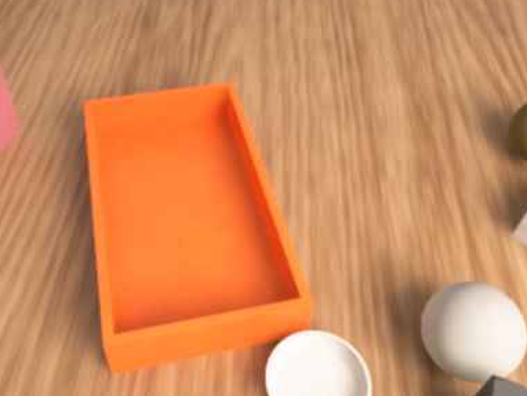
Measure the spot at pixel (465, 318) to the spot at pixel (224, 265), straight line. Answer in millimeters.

159

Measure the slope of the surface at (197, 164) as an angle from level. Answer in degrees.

0

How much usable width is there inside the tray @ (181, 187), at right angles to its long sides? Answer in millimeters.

114

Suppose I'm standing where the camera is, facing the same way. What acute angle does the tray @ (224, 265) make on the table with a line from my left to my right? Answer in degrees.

75

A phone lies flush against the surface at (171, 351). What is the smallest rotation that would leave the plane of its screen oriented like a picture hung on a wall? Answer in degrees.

0

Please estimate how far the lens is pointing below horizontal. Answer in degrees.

50

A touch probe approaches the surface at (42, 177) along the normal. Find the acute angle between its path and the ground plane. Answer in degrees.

90

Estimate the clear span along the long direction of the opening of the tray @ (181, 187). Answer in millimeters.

206

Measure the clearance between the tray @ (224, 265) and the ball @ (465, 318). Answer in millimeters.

67

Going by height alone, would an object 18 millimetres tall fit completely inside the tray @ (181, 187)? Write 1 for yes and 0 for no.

1

